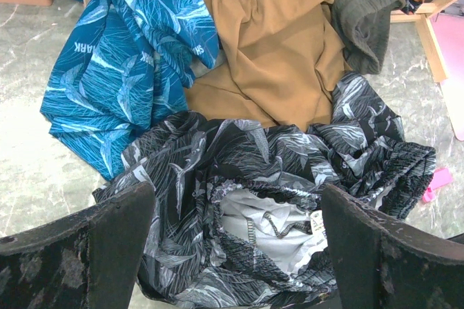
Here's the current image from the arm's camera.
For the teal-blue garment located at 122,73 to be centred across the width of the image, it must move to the right.
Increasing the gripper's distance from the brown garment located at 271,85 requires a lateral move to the left.
